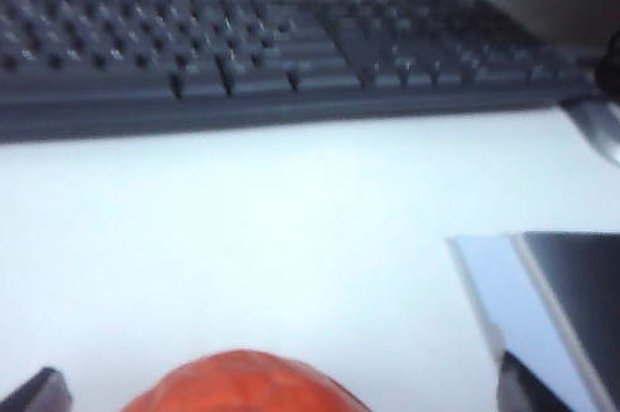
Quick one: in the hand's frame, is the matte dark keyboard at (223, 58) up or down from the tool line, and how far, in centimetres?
2.0 centimetres down
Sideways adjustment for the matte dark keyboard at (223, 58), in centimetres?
5.0 centimetres to the left
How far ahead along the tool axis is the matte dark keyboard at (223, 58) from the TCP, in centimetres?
21.4 centimetres
